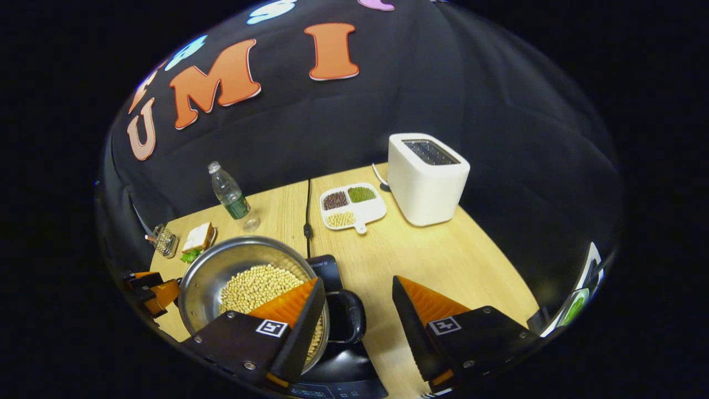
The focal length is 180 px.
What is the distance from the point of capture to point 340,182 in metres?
0.540

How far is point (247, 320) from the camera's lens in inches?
2.62

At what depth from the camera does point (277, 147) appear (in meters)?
0.507

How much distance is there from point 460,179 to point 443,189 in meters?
0.038

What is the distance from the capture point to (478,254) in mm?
282

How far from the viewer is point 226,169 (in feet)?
1.661

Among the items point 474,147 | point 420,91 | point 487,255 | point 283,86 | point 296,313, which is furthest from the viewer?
point 474,147

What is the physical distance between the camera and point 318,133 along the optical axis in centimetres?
51.4

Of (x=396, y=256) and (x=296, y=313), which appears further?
(x=396, y=256)

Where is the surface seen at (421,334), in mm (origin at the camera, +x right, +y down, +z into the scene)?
(34, 65, 66)

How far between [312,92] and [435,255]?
573 millimetres

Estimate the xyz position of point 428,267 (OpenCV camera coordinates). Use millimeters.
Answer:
(134, 100, 285)

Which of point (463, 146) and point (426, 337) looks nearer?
point (426, 337)

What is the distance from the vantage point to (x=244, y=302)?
0.201 m

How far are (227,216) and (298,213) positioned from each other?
0.264 meters

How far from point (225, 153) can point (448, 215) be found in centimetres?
67.3

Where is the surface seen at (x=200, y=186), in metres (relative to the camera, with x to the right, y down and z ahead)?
(-0.581, -0.131, 0.515)

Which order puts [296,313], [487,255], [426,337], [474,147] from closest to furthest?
[426,337], [296,313], [487,255], [474,147]

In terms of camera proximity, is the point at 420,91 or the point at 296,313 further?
the point at 420,91

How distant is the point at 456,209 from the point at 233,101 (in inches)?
27.69

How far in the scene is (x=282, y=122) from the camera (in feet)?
1.494

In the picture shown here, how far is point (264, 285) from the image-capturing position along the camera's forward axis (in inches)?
8.74

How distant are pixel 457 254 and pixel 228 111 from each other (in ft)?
2.383
